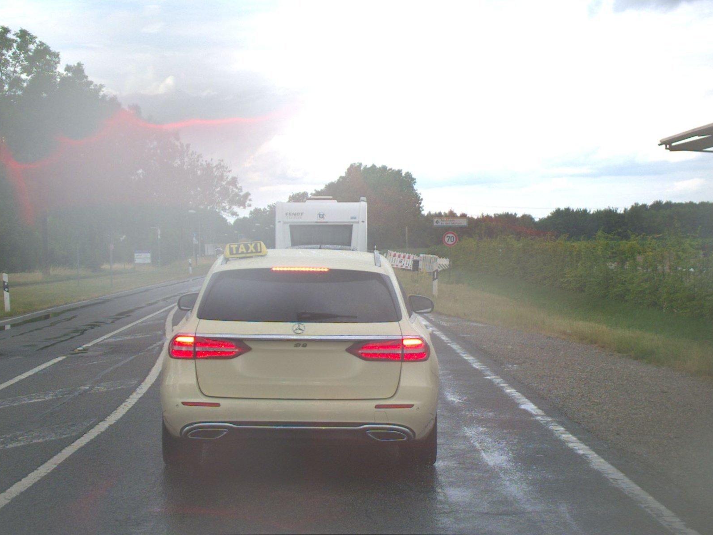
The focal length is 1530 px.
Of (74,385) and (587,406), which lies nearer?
(587,406)

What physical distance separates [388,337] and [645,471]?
2.38 m

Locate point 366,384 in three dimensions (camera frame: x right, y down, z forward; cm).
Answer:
(6, 70, 924)

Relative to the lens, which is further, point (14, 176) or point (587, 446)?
point (14, 176)

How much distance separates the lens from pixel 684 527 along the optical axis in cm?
822

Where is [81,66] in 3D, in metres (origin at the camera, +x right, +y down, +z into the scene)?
(-13.93, -10.11, 77.18)

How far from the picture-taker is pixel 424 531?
846 cm

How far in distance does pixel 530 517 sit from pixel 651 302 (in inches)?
1118

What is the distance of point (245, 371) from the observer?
364 inches

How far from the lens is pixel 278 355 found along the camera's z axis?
9295 millimetres

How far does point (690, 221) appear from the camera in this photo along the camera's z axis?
33.9 meters

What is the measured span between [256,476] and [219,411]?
0.49 meters

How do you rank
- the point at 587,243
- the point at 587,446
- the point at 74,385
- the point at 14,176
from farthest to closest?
the point at 14,176, the point at 587,243, the point at 74,385, the point at 587,446

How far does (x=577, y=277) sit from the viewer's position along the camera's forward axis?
157 ft

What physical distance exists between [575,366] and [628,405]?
483cm

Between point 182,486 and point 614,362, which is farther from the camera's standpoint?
point 614,362

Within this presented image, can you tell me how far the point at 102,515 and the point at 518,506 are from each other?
7.89ft

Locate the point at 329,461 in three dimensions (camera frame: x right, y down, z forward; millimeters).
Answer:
(-164, 1154, 9149)

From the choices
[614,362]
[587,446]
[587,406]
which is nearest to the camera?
[587,446]

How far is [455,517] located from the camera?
346 inches

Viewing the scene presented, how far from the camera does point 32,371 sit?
61.6ft

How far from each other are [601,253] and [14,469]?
3634 cm

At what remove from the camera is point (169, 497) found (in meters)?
9.14
